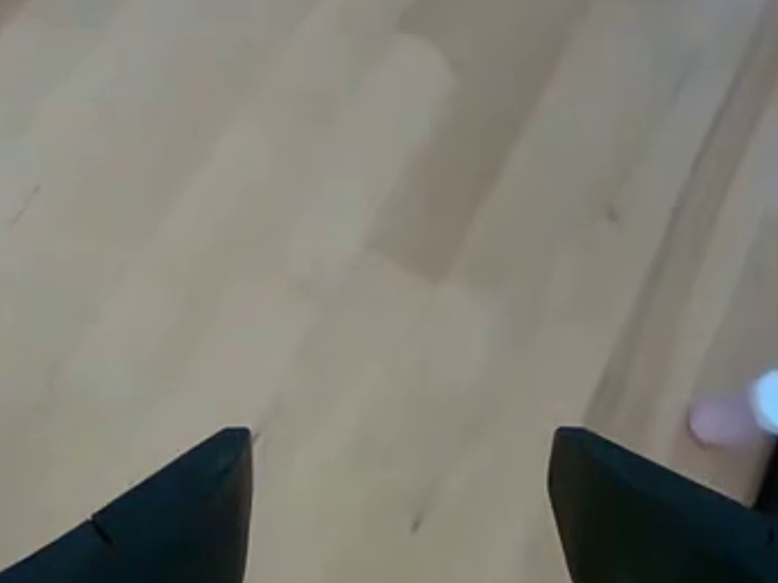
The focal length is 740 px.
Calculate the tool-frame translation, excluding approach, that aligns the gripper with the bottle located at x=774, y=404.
17.9 centimetres to the right, then 7.7 centimetres down
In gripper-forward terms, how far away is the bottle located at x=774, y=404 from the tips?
About 18.9 centimetres
